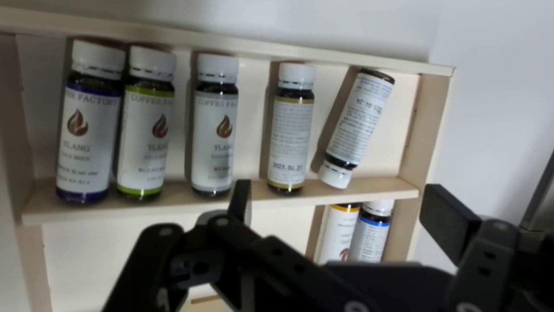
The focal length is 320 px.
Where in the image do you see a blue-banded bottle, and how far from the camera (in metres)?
(371, 234), 0.234 metres

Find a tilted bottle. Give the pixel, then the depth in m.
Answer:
(360, 119), 0.202 m

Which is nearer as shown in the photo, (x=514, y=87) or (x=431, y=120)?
(x=431, y=120)

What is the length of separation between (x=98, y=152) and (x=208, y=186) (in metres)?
0.058

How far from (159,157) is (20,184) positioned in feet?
0.211

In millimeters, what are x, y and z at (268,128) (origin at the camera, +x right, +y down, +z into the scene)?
(-7, -18, 203)

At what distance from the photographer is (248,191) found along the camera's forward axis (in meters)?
0.143

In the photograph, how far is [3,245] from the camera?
14.9cm

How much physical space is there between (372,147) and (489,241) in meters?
0.142

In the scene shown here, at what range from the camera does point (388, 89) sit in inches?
7.96

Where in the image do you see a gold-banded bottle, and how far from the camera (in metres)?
(291, 138), 0.189 metres

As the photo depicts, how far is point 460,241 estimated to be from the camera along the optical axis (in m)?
0.127

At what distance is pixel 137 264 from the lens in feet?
0.301

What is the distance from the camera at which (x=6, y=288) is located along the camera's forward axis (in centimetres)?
15.6

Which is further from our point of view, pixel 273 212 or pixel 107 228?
pixel 273 212

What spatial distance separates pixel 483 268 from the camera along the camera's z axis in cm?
8.6

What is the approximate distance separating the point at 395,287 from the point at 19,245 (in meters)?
0.170

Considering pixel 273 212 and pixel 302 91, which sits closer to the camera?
pixel 302 91

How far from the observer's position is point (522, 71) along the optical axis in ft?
0.881

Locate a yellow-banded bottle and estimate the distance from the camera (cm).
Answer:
(339,229), 22.1 cm

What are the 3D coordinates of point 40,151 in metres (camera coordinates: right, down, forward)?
(-0.124, -0.003, 0.165)
